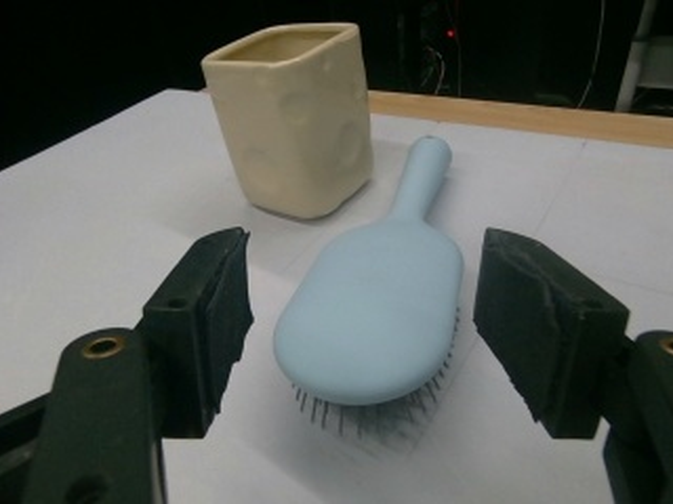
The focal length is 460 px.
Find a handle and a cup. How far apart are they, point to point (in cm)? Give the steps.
Handle: at (427, 160), depth ≈ 30.0 cm
Cup: at (287, 76), depth ≈ 24.8 cm
Difference across the image ≈ 9.5 cm
Depth difference = 30.0 - 24.8 = 5.2 cm
Total distance = √(difference across the image² + depth difference²) = √(9.5² + 5.2²) = 10.8 cm
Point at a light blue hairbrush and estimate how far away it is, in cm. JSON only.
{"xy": [366, 322], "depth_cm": 17.5}
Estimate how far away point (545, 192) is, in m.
0.298
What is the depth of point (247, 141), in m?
0.289
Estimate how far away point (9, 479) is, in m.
0.062
